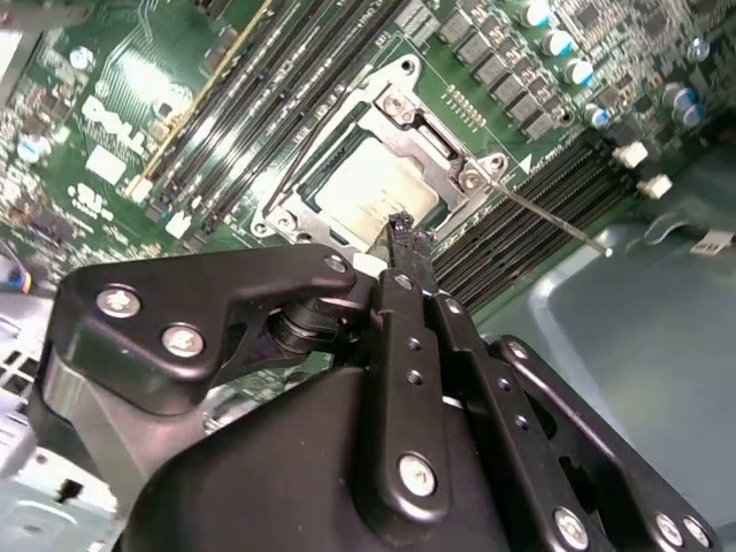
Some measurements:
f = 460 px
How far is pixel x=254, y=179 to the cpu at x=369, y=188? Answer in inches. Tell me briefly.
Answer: It's about 2.0 inches.
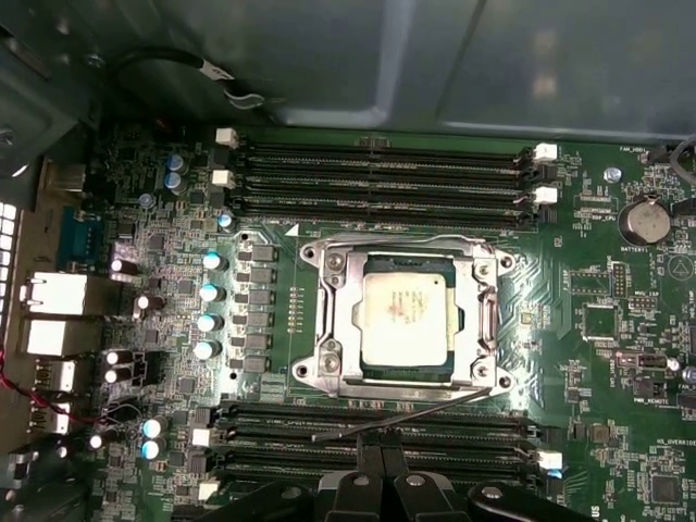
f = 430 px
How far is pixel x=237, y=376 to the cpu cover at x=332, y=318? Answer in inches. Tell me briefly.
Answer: It's about 2.1 inches.
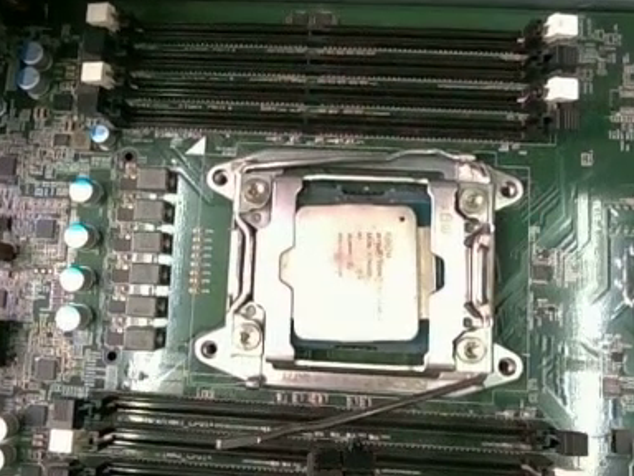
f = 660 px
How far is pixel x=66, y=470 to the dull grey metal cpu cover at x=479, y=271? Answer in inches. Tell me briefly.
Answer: It's about 5.4 inches.
